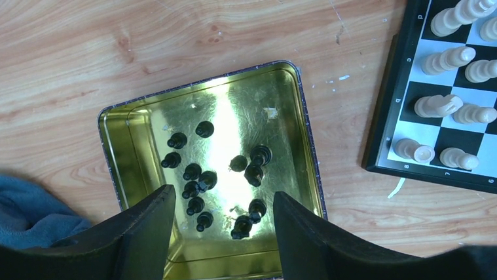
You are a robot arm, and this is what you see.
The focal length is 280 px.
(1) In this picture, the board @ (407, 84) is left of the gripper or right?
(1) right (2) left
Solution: 1
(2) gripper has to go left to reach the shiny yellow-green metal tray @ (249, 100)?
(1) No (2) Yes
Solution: 1
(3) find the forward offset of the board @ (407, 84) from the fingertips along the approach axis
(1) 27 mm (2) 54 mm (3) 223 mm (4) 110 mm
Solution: 4
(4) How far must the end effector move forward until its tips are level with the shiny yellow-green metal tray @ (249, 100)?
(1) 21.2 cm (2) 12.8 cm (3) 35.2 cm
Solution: 2
